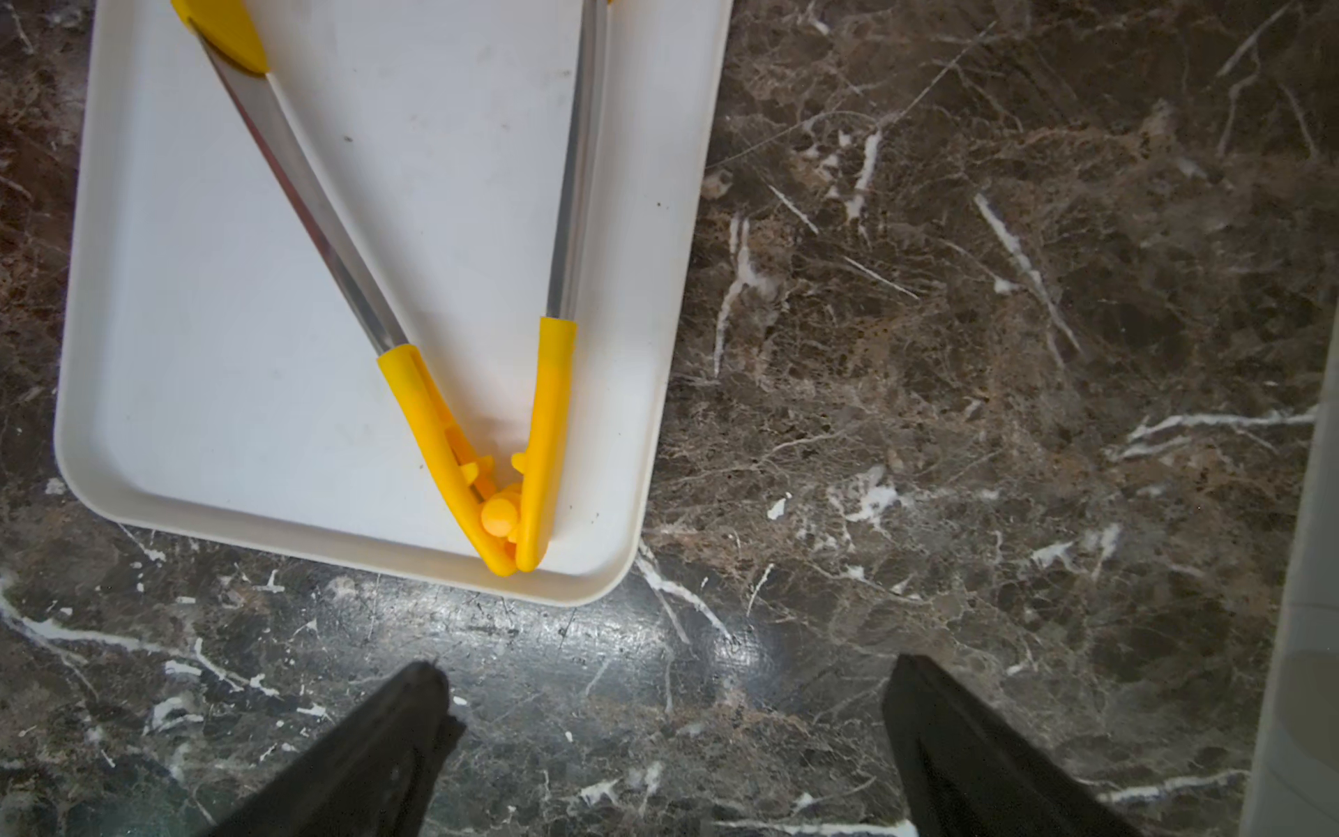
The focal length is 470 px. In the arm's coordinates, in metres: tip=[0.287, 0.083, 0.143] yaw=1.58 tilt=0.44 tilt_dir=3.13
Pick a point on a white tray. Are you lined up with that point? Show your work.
White tray: at (234, 431)
Spot straight below the gripper: (667, 521)
Offset right in the image ≈ -0.207 m
Offset up in the image ≈ 0.040 m
Image right, in the arm's axes = (cos(yaw), sin(yaw)) = (cos(1.58), sin(1.58)) = (-0.009, 1.000)
Image up, in the arm's axes = (-sin(yaw), cos(yaw)) = (-1.000, -0.009)
Move = offset right × image right + offset up × image up = -0.207 × (-0.009, 1.000) + 0.040 × (-1.000, -0.009) = (-0.038, -0.207) m
Target = tip + move = (0.287, 0.083) + (-0.038, -0.207) = (0.249, -0.124) m
Distance to move = √((-0.038)² + (-0.207)²) = 0.210 m
Lined up (within 0.02 m)? 0.210 ≥ 0.02, so no
